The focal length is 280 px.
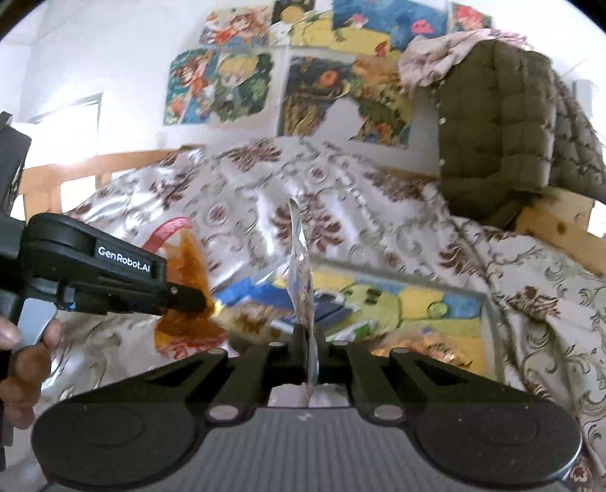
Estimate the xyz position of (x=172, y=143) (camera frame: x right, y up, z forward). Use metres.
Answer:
(-0.620, 0.555, 1.104)

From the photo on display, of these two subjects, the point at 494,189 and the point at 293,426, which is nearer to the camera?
the point at 293,426

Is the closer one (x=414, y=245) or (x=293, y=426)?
(x=293, y=426)

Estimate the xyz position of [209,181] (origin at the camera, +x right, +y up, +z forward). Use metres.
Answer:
(-0.242, 0.206, 0.652)

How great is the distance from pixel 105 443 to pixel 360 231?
1.965 feet

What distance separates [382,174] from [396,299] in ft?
1.550

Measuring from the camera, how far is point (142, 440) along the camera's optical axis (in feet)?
0.133

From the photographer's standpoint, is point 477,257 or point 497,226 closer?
point 477,257

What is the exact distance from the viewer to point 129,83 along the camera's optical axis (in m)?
0.998

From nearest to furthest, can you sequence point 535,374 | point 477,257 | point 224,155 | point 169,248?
point 169,248, point 535,374, point 477,257, point 224,155

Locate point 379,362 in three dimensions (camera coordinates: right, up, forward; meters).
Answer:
(0.023, -0.031, 0.083)

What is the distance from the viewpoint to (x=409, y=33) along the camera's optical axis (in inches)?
32.64

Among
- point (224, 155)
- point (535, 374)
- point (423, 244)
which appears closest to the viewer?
point (535, 374)

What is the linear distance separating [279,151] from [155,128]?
783mm

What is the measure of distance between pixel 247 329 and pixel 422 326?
0.220m

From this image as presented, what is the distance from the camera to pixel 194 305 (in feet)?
0.693

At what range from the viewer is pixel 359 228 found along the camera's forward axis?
610 millimetres

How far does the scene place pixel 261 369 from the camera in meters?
0.076

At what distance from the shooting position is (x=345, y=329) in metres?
0.312

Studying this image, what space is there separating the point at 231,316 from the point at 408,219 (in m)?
0.479

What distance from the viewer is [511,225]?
0.593 m

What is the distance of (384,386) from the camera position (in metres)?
0.066

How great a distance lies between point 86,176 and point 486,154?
1072 millimetres
